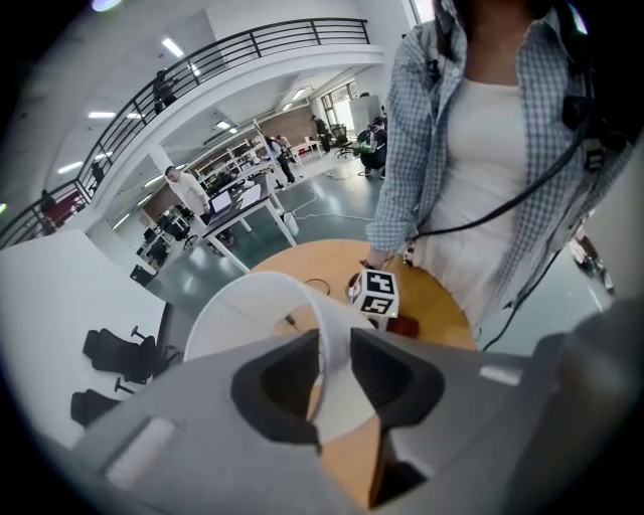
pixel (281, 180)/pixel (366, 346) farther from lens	pixel (281, 180)
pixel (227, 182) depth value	264.1cm
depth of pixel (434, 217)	27.7cm
